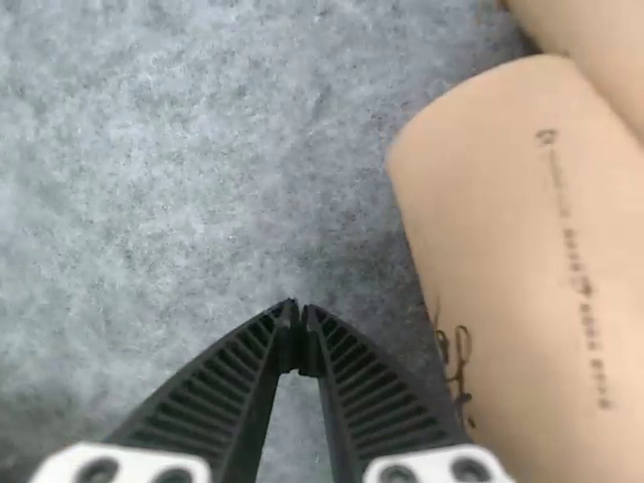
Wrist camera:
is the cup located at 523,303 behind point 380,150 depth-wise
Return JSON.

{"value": false}

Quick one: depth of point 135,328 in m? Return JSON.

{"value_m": 0.152}

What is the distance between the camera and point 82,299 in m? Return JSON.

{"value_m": 0.156}

